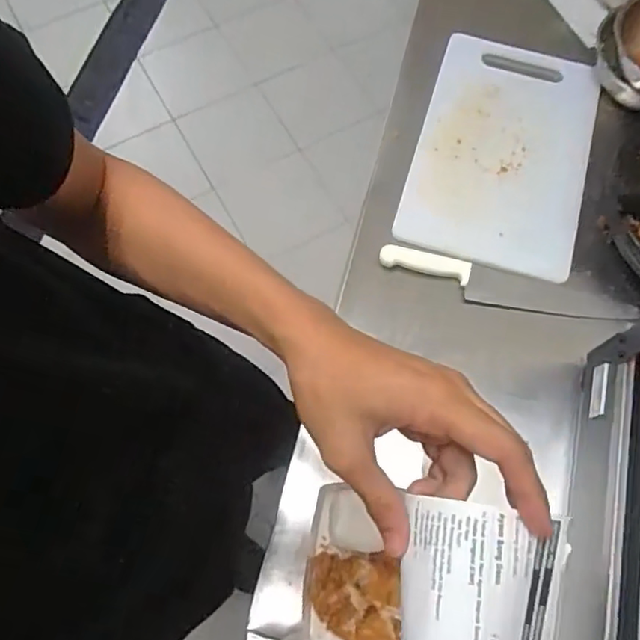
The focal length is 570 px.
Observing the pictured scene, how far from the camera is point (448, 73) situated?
91.6 centimetres

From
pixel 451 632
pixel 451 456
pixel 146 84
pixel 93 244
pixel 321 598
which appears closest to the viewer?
pixel 451 632

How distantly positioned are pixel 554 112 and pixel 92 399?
0.773 metres

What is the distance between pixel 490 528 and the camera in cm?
29.1

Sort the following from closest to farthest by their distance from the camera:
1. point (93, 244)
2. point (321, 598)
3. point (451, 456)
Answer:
point (451, 456) < point (93, 244) < point (321, 598)

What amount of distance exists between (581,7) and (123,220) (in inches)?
38.94

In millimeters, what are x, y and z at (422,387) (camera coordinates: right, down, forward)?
(52, 34, 291)

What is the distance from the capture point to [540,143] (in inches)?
33.19

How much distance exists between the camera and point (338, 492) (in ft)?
2.119

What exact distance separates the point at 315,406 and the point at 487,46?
834 millimetres

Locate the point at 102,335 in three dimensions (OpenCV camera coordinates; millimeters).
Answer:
(-189, 13, 498)

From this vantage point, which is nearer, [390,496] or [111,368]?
[390,496]

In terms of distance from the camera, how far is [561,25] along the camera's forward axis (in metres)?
1.031

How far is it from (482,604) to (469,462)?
7.1 centimetres

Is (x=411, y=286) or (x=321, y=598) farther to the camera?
(x=411, y=286)

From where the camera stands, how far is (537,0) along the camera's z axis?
1.044 meters

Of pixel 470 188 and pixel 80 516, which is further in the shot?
pixel 470 188

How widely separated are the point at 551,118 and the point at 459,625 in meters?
0.793

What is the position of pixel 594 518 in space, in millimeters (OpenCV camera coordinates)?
(300, 217, 635)

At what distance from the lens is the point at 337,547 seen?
2.145ft

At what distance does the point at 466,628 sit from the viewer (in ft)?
0.923

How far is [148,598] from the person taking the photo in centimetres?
46.9
